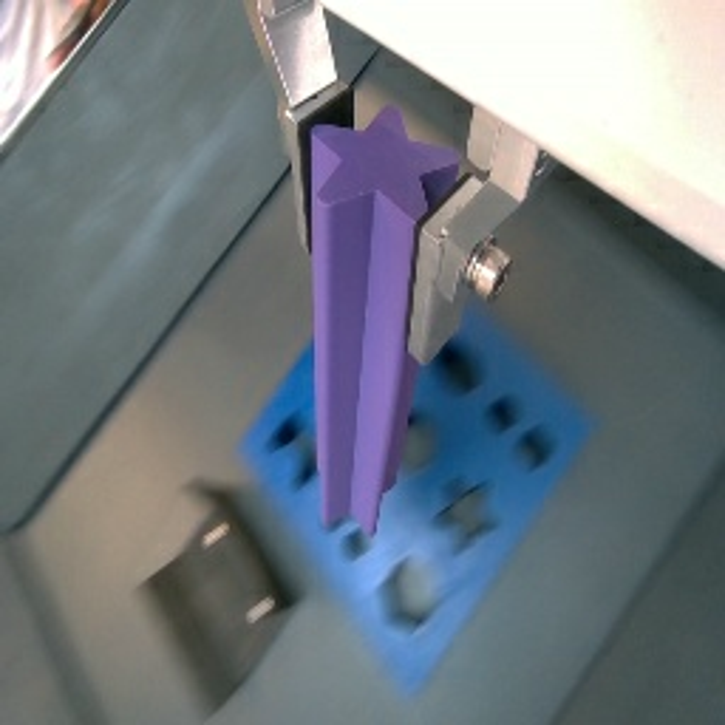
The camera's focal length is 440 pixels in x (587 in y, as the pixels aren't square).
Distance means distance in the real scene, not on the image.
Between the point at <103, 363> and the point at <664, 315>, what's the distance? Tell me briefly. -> About 23.5 inches.
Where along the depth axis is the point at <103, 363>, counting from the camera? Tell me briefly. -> Estimated at 20.2 inches.
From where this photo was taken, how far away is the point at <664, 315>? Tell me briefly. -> Maybe 16.4 inches.
